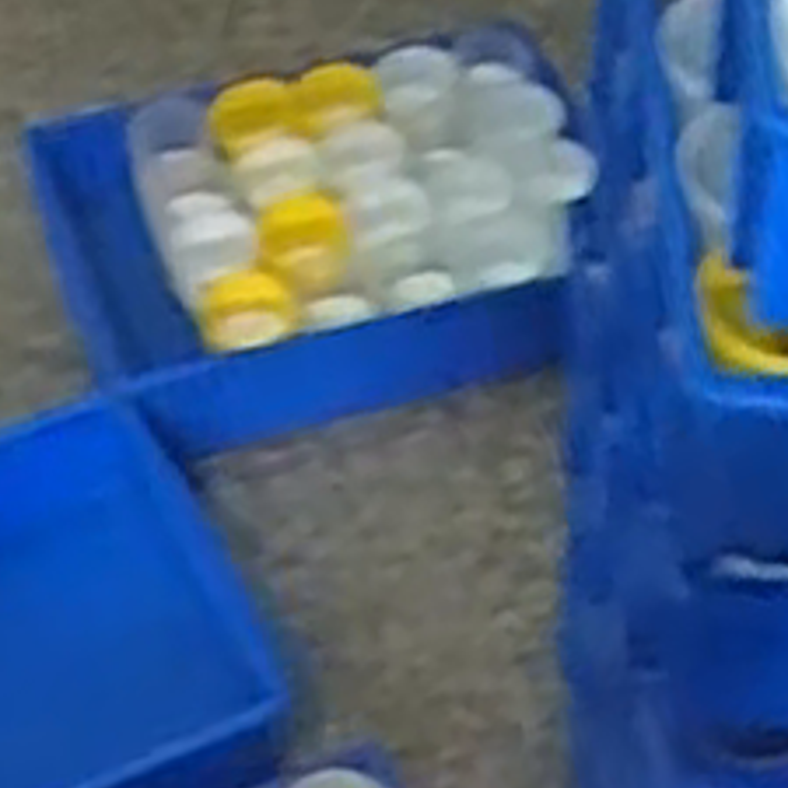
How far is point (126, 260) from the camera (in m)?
1.649
